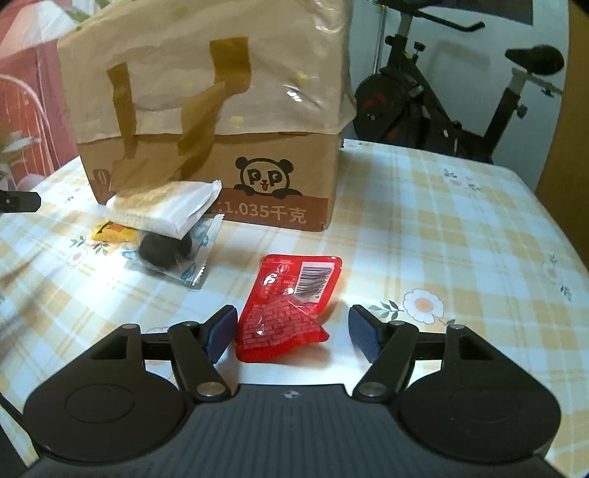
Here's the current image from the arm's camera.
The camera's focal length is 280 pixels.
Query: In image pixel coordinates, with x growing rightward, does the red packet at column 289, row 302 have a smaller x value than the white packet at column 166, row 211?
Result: no
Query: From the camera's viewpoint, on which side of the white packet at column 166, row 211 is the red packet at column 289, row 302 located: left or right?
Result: right
